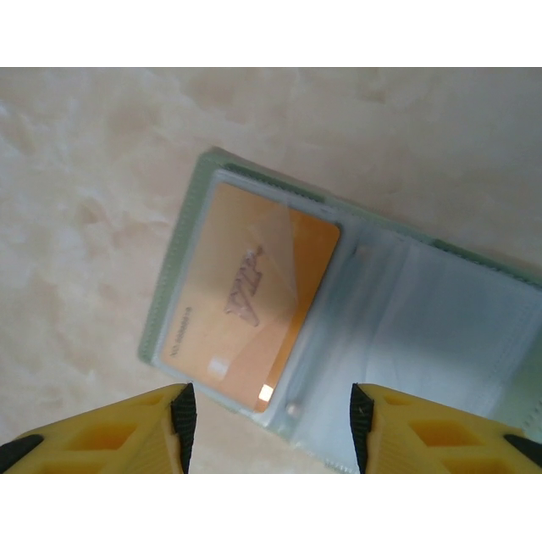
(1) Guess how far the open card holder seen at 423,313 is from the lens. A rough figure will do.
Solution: 0.12m
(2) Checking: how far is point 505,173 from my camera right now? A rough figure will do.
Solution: 0.12m
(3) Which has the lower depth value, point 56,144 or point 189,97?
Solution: point 189,97
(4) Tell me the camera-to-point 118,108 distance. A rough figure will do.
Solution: 0.16m
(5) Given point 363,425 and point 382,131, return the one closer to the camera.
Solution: point 363,425
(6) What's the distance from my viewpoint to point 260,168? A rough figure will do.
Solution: 0.14m
